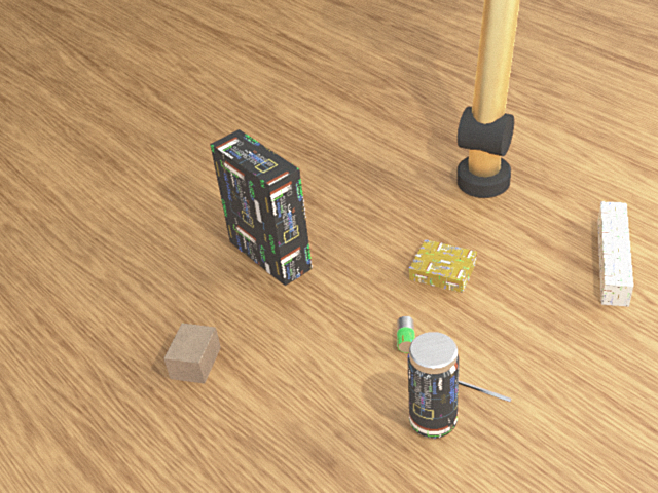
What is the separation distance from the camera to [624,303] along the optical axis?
1.301 metres

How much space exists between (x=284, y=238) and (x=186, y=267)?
20.5 cm

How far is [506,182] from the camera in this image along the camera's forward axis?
1.517 m

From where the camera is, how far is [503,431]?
1.154m

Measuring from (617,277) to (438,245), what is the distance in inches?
11.11

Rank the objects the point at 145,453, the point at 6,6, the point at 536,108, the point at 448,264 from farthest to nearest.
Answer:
the point at 6,6 → the point at 536,108 → the point at 448,264 → the point at 145,453

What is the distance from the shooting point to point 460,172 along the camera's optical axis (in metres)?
1.533

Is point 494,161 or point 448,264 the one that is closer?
point 448,264

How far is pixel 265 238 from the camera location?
136.7 cm

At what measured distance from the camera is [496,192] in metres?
1.517

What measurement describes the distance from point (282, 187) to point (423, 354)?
0.356 metres

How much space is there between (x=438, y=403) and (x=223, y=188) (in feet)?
1.698

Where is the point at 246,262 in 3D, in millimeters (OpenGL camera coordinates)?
(-137, -26, -1450)

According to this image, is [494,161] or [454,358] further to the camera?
[494,161]

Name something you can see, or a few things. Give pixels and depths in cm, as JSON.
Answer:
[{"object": "battery", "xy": [405, 333], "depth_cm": 126.6}, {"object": "box", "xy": [615, 255], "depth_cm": 132.7}]

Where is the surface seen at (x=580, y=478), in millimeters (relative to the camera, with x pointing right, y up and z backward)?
(317, -293, -1091)

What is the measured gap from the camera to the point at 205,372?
125.6 cm

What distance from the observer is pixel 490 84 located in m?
1.418
